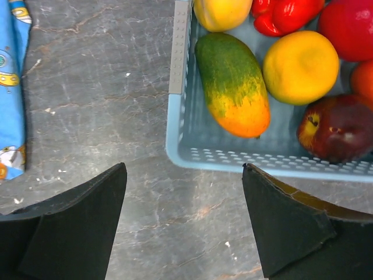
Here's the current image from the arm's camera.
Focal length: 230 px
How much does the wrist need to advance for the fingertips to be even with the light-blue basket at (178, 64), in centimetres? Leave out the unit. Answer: 9.5
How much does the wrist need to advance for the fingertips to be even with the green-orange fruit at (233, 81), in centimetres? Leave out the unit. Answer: 10.7
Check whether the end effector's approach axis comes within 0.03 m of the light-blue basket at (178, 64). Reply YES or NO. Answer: YES.
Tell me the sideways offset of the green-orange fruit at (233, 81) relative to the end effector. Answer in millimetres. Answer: right 49
